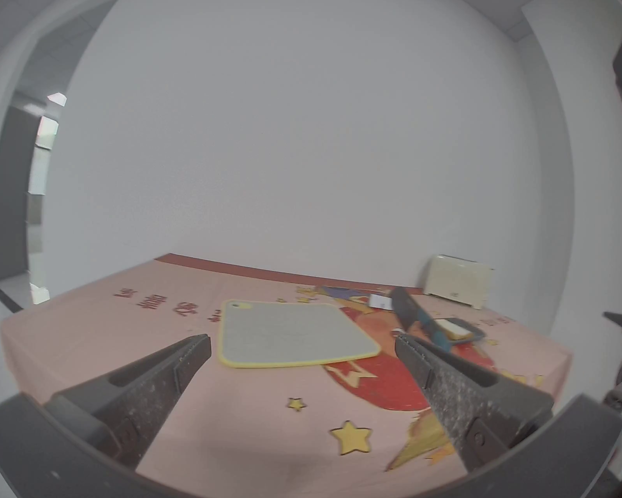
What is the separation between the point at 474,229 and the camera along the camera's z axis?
32.56 inches

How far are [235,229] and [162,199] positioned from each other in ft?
1.05

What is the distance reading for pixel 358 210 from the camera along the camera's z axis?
744 millimetres

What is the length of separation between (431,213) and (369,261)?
0.35 meters

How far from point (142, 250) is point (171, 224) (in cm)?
17.3

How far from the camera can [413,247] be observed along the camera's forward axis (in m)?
0.79

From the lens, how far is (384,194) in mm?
753

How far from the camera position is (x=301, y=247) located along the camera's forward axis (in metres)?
0.73

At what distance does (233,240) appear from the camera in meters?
0.69

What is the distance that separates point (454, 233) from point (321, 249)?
2.037 ft

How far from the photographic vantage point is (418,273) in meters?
0.80

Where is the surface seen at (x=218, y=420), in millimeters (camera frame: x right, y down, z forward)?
(-88, 173, 152)

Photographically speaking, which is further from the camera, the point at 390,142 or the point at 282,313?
the point at 390,142

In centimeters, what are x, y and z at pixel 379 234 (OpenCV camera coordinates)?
(26.5, -5.2, 76.3)

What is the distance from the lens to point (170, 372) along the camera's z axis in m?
0.06

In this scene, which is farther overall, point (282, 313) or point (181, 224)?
point (181, 224)

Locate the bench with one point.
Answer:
(78,330)

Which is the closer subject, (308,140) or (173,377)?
(173,377)
